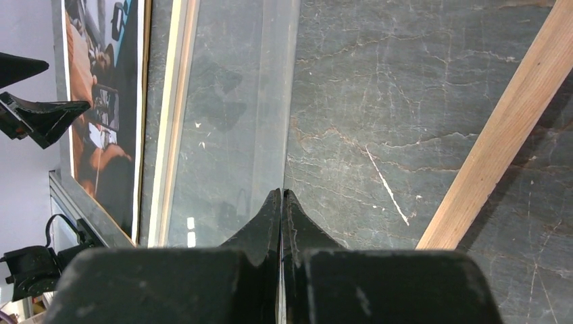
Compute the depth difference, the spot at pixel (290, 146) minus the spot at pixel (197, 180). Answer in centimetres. -9.8
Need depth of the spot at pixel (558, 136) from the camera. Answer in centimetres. 16.0
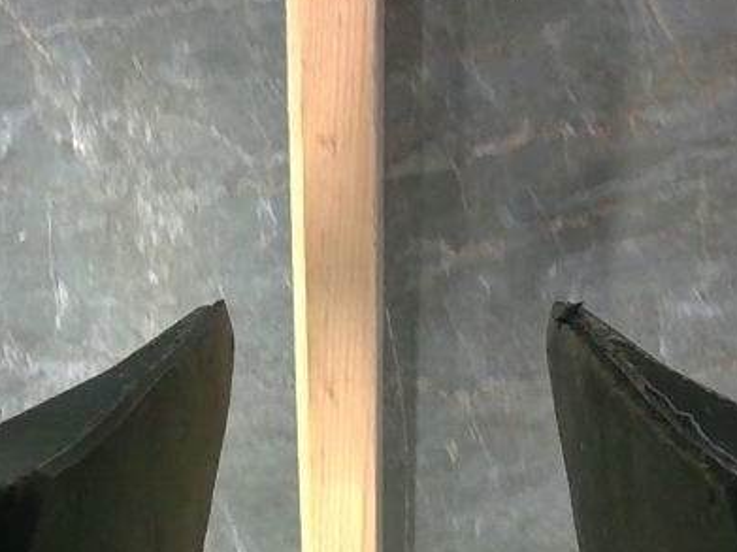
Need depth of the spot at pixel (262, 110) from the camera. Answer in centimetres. 18.0
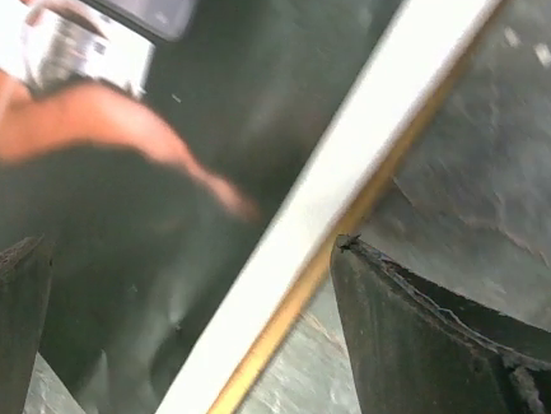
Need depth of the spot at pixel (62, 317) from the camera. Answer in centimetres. 25.0
